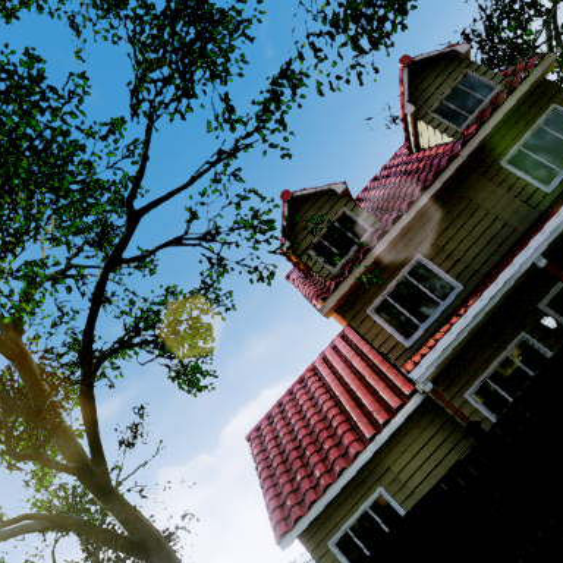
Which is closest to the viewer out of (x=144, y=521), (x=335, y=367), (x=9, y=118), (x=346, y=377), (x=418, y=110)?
(x=9, y=118)

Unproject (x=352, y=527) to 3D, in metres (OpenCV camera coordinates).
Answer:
(1.80, 6.14, 11.70)

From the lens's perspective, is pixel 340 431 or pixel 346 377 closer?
pixel 340 431

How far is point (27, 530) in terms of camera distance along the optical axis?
10807 mm

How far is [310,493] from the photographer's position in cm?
1184

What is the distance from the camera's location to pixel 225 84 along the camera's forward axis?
10.5m

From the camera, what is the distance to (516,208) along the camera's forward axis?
11.4 m

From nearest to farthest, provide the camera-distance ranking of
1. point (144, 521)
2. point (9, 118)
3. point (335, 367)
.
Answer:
point (9, 118), point (144, 521), point (335, 367)

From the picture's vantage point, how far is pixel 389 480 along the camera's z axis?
11638 millimetres

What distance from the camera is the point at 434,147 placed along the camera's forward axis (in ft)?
44.0

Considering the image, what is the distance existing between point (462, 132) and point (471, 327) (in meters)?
5.78

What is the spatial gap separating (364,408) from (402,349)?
7.26 ft

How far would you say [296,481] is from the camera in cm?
1263

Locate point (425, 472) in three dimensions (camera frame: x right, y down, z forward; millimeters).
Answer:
(3537, 4669, 11412)

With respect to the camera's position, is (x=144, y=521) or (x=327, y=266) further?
(x=327, y=266)

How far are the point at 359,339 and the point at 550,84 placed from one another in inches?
337

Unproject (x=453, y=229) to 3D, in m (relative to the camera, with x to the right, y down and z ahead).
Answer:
(4.35, -1.29, 11.79)

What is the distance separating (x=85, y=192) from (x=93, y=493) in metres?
8.01

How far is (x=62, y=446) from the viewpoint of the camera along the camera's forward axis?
1162cm

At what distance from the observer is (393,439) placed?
11850 mm

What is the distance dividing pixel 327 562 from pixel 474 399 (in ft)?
17.9

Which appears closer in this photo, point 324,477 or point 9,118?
point 9,118

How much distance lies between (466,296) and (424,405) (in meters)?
2.98
